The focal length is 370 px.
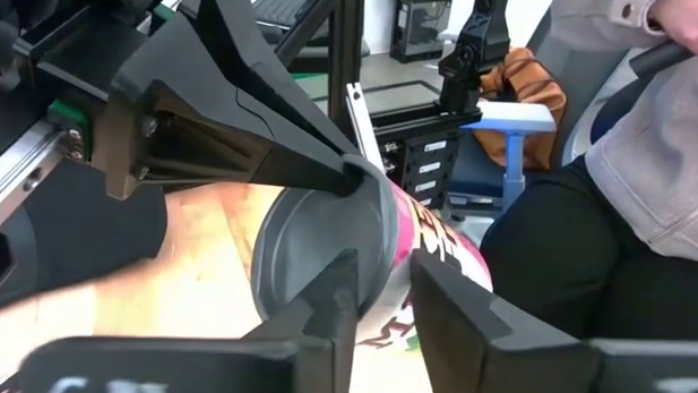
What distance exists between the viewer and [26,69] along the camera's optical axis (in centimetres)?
8.5

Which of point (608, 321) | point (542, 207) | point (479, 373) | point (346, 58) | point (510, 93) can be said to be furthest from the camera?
point (510, 93)

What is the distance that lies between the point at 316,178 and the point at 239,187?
1.297 feet

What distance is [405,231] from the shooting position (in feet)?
0.36

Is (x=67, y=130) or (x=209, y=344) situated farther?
(x=67, y=130)

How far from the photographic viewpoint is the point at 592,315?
0.57m

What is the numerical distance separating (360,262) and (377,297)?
0.062 ft

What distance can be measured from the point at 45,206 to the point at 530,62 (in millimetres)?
1191

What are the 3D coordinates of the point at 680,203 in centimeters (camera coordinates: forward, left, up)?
(54.2, -49.5, -1.0)

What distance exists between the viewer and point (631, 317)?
525mm

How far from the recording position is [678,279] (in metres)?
0.53

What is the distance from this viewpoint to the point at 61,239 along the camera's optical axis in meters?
0.37

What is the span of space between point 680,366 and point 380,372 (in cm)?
30.4

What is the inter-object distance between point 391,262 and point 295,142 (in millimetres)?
50

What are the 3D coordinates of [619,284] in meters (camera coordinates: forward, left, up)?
(0.565, -0.422, -0.138)

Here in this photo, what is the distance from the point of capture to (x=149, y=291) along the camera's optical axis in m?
0.36

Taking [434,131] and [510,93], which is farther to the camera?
[510,93]

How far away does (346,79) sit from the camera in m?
0.51

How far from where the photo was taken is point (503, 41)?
0.58 meters

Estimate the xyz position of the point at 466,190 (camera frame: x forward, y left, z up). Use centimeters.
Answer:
(102.4, -32.9, 1.6)

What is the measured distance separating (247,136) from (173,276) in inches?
12.66

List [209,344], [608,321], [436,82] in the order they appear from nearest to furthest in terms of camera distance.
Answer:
[209,344], [608,321], [436,82]
